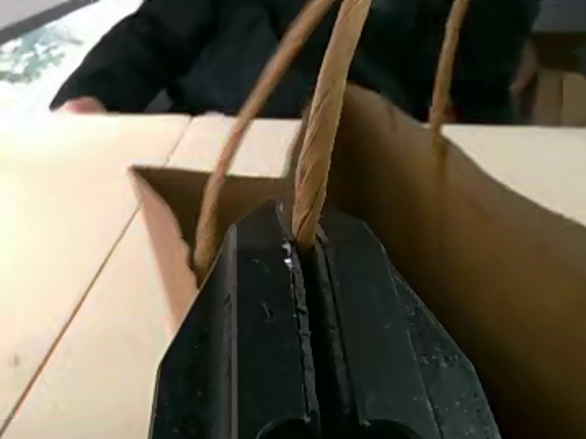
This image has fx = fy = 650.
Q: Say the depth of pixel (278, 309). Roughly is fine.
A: approximately 3 in
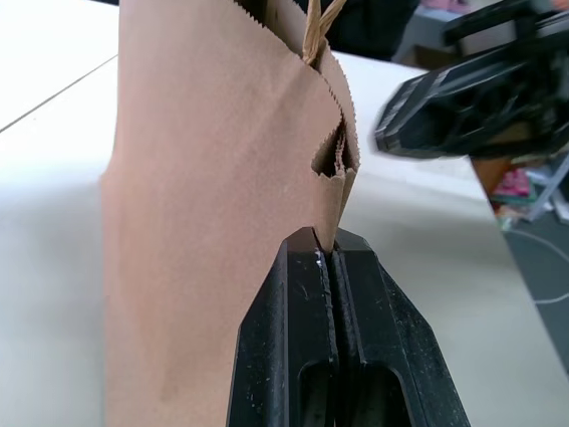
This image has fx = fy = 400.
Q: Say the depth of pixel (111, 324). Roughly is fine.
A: approximately 7 in
